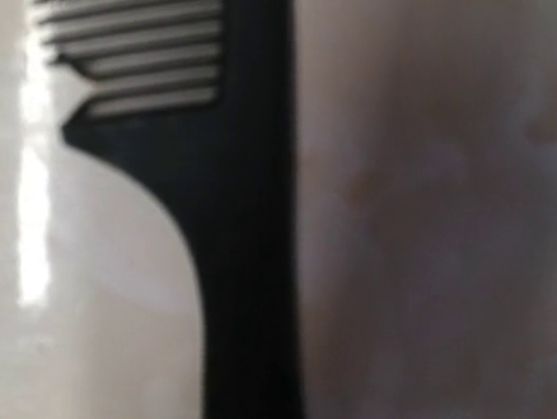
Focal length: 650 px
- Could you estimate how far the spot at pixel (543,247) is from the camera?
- About 7.3 cm.
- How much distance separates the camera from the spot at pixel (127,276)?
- That's 7.2 cm.
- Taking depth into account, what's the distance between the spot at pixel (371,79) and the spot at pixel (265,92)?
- It's about 1.1 cm.
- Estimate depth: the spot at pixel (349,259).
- It's 7.2 cm away.
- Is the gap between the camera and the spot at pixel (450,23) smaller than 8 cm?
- Yep.
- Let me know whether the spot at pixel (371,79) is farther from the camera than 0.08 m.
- Nope.
